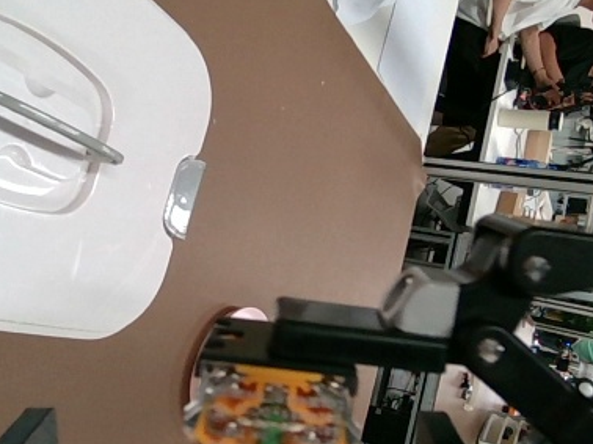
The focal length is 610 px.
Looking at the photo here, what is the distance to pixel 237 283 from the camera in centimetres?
83.5

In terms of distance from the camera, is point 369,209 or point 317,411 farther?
point 369,209

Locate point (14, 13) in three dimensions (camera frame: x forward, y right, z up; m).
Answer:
(0.321, -0.153, 0.113)

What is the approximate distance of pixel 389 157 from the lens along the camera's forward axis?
127.9 cm

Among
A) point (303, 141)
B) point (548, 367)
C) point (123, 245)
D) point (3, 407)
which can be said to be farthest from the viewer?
point (303, 141)

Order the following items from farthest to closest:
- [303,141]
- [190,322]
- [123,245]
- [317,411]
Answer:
[303,141] > [190,322] > [123,245] > [317,411]

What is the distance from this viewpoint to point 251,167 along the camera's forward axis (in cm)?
82.3

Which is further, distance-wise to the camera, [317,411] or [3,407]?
[3,407]

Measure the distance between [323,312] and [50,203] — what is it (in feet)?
0.764

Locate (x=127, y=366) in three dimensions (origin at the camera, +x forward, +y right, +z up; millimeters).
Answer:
(665, -186, -159)

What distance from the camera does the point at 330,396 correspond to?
0.577 feet

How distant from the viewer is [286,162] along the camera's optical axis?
0.905 m

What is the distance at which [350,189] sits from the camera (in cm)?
112.7

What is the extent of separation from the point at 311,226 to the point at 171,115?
580 mm

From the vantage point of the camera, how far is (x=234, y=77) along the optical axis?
0.756 m

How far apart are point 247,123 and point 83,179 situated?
0.433 m

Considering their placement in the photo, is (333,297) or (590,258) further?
(333,297)

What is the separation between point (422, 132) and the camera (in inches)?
57.76

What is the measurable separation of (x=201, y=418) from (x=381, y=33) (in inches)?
42.49

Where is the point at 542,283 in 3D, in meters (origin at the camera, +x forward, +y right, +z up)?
(0.186, 0.074, -0.018)

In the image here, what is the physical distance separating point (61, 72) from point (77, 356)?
339 millimetres

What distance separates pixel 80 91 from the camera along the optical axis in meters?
0.369

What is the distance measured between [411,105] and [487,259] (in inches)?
48.03
